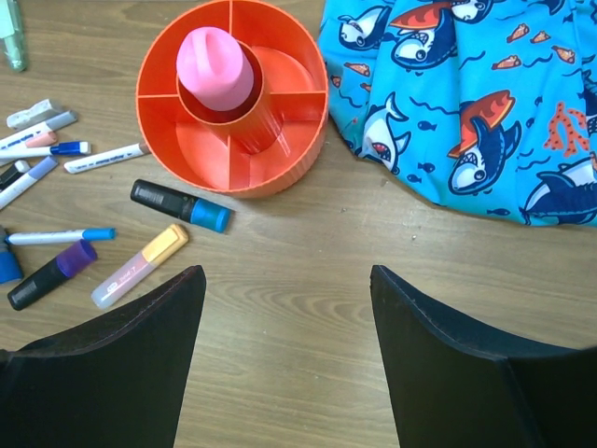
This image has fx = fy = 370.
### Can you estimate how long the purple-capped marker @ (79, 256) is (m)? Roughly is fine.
0.11 m.

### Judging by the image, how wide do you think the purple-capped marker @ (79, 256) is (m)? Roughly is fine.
0.03 m.

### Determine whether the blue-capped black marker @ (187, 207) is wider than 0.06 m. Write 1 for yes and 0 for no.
0

